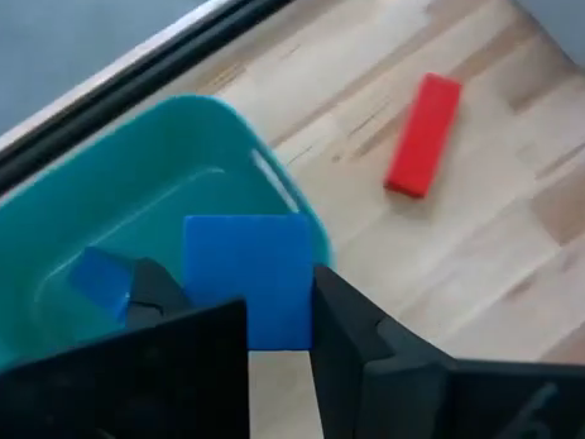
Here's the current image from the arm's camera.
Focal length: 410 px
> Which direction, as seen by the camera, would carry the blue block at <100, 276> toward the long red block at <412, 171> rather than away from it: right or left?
right
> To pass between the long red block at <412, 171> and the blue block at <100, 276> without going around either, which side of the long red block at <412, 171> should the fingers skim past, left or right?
left
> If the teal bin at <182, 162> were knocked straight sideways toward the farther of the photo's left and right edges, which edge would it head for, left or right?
right
